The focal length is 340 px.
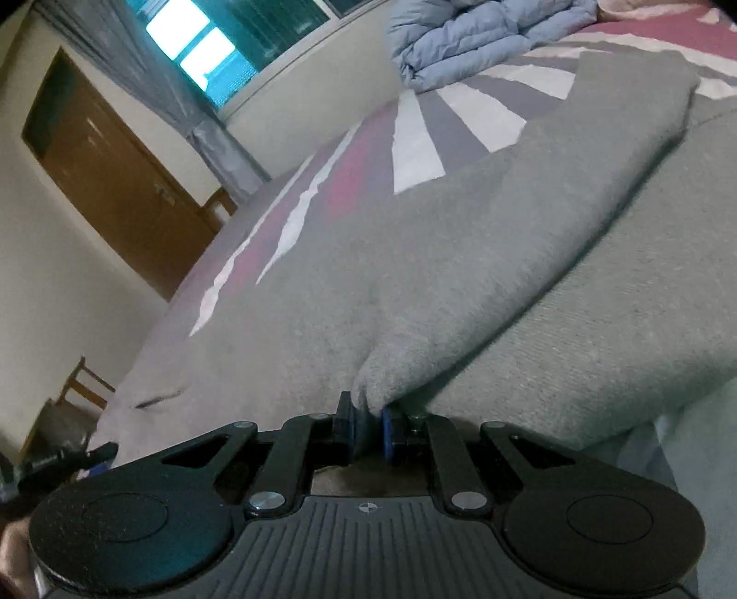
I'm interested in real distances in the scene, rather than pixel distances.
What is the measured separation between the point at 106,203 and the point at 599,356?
98.30 inches

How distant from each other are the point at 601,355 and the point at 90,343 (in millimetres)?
2463

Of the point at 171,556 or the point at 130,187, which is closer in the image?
the point at 171,556

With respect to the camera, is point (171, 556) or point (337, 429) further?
point (337, 429)

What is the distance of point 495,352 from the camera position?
11.4 cm

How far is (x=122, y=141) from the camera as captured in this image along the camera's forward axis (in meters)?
1.382

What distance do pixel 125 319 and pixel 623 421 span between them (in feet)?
8.469

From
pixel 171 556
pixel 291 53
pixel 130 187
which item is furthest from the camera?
pixel 130 187

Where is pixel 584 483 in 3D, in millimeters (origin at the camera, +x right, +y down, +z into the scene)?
(44, 34, 55)

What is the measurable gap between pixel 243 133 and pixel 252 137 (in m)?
0.055

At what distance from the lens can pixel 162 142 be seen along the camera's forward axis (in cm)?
144.3

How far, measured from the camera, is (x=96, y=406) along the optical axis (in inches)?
59.48

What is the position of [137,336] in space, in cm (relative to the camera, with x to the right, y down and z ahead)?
(-164.6, 13.9, 198.3)

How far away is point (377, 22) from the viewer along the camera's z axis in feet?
3.661

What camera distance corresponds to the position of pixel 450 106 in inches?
18.40

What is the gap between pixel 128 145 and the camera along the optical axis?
1.405 metres

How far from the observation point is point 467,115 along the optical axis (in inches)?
15.13

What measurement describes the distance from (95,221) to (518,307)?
2.627 m

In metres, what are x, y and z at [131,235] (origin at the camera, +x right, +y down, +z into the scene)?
(-1.602, -0.538, 1.814)

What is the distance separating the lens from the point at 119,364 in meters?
1.802

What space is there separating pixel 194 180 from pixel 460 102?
5.527 feet

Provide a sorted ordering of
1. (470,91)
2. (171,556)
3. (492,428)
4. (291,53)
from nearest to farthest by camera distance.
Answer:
(171,556), (492,428), (470,91), (291,53)

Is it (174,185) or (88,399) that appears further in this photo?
(174,185)
